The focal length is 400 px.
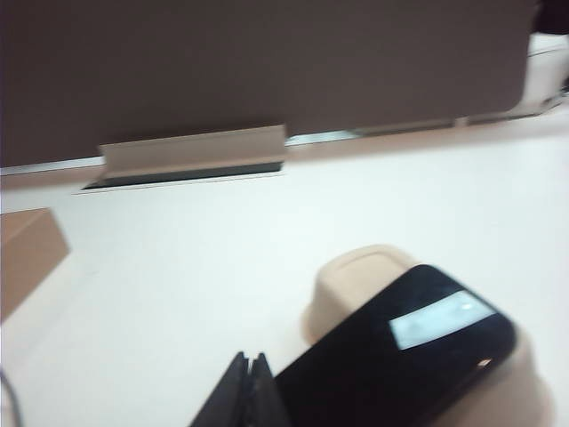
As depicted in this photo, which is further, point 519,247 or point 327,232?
point 327,232

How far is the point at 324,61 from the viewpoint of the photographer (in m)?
0.720

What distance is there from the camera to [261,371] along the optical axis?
0.289 feet

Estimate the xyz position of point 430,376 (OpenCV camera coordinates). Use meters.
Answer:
(0.073, 0.085, 0.210)

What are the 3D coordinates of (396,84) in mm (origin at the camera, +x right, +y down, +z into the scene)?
(193, -231, 731)

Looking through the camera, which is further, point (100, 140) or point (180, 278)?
point (100, 140)

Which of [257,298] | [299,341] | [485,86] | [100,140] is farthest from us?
[100,140]

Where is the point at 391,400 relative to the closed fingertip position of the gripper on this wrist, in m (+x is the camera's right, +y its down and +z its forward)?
(0.061, 0.060, 0.113)

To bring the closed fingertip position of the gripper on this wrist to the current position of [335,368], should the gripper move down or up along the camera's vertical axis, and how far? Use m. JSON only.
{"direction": "down", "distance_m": 0.054}

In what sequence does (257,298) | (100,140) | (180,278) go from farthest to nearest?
(100,140), (180,278), (257,298)

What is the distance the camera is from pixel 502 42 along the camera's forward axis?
0.683 m

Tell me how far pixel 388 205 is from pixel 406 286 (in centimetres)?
27.1

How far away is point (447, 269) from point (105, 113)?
0.706m

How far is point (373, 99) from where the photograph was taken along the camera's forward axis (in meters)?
0.747

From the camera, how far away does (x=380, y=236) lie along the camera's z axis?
1.498 feet

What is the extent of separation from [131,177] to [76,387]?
20.39 inches

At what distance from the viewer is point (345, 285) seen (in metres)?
0.300

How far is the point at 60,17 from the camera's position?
2.355ft

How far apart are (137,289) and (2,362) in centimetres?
12.8

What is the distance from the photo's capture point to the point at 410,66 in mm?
713

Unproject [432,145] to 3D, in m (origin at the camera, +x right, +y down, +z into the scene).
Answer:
(0.245, -0.114, 0.694)

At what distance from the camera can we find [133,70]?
0.755 m

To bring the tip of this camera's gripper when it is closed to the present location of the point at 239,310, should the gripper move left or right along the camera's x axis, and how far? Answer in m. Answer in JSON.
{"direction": "left", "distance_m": 0.037}

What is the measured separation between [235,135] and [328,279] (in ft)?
1.681

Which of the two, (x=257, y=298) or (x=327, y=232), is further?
(x=327, y=232)

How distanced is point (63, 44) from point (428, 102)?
2.220 ft

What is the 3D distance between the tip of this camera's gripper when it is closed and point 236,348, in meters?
0.249
